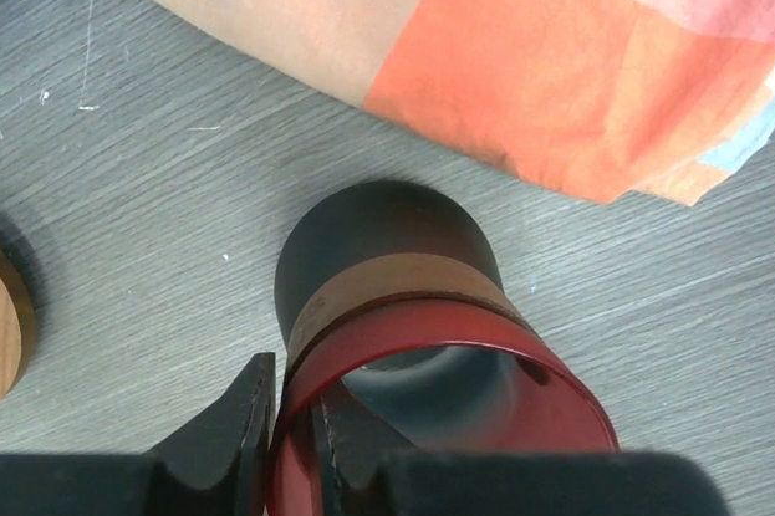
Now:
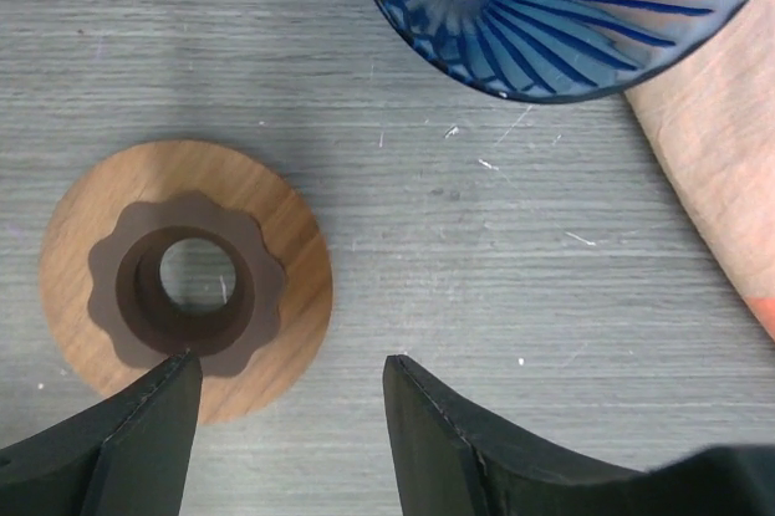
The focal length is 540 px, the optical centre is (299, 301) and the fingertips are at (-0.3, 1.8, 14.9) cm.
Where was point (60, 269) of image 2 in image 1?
out of view
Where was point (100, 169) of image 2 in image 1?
out of view
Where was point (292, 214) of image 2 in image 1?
out of view
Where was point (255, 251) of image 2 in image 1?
out of view
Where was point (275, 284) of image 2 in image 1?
out of view
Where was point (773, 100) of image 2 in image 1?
out of view
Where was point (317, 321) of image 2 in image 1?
[3, 300]
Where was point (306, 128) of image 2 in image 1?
out of view
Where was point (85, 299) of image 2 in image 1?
out of view
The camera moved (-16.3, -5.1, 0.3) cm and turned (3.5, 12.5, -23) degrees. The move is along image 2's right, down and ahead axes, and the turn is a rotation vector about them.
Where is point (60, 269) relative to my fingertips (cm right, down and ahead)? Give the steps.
In image 1: out of view, so can't triangulate
Depth by eye: about 17.8 cm
Right of the camera = (x - centre x) * depth / focal length = (60 - 299) * 17.8 / 540 = -7.9 cm
Down from the camera = (y - centre y) * depth / focal length = (269 - 301) * 17.8 / 540 = -1.1 cm
From the fingertips = (right, down, depth) - fingertips = (-7.9, -1.1, 17.8) - (-0.3, 1.8, 14.9) = (-7.6, -2.9, 2.9) cm
Between the fingers? no
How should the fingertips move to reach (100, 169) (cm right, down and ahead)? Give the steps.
In image 1: out of view, so can't triangulate
Depth by eye: about 17.0 cm
Right of the camera = (x - centre x) * depth / focal length = (100 - 299) * 17.0 / 540 = -6.3 cm
Down from the camera = (y - centre y) * depth / focal length = (169 - 301) * 17.0 / 540 = -4.2 cm
From the fingertips = (right, down, depth) - fingertips = (-6.3, -4.2, 17.0) - (-0.3, 1.8, 14.9) = (-6.0, -6.0, 2.1) cm
Between the fingers? no
